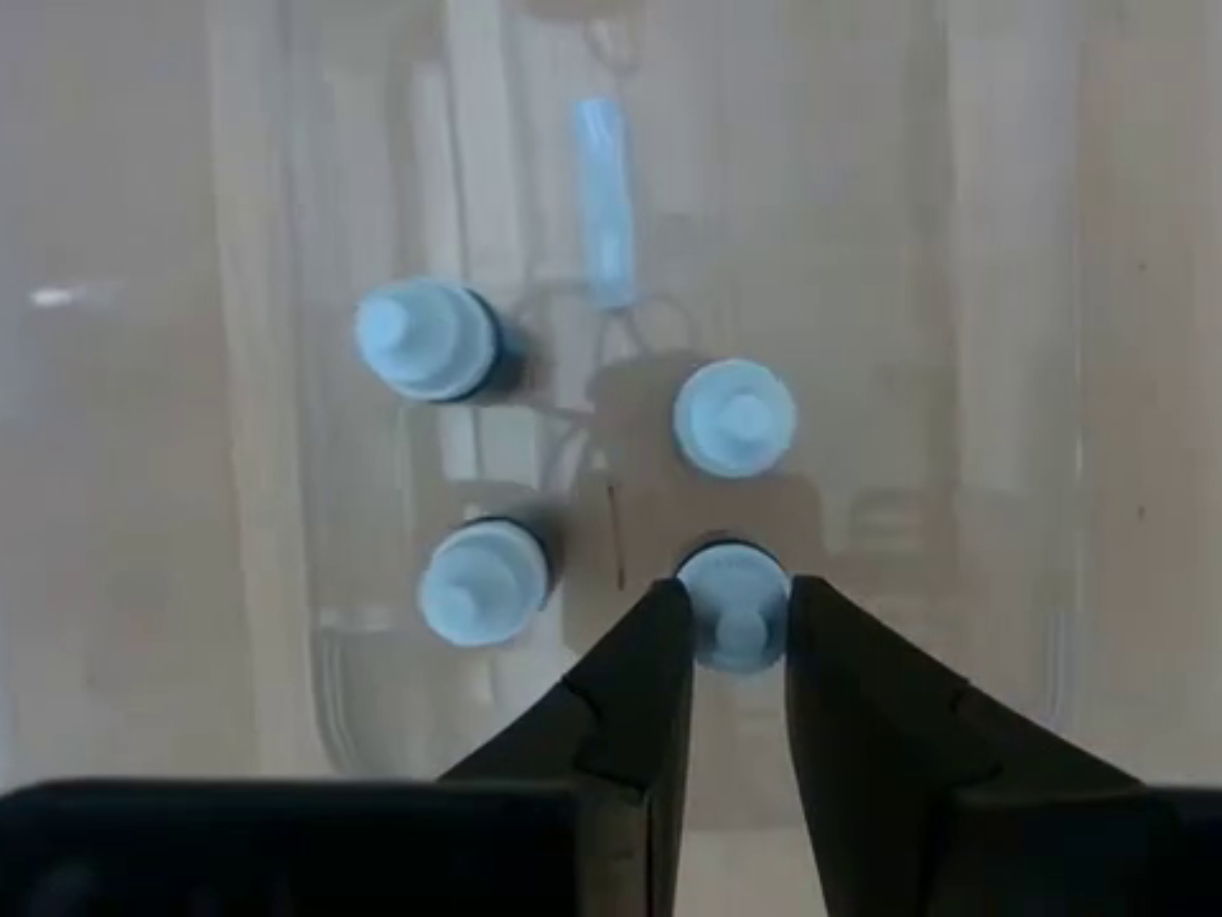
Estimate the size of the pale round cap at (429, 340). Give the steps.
Real size ≈ 1.9 cm
Edge pixels: (362, 357), (493, 324)
Size in pixels = √((493 − 362)² + (357 − 324)²) = 135 px
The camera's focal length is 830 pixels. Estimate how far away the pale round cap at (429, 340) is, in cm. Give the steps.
Depth = focal length × real size / size in pixels = 830 × 1.9 / 135 = 11.7 cm
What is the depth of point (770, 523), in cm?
16.0
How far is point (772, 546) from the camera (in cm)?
16.0
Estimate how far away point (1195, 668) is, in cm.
16.3
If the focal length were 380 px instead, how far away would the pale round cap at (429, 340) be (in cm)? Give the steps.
Depth = focal length × real size / size in pixels = 380 × 1.9 / 135 = 5.3 cm
